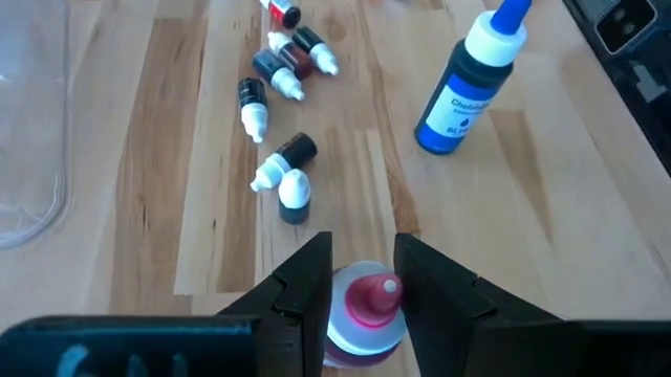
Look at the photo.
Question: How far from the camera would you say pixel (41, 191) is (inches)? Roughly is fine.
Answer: ~8 inches

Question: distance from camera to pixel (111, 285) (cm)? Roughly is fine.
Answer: ~19 centimeters

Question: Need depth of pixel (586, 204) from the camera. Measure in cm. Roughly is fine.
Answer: ~25 centimeters

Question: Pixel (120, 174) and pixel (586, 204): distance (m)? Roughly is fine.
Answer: ~0.33 meters

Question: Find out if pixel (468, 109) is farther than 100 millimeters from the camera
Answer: yes

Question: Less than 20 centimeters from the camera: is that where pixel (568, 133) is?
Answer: no

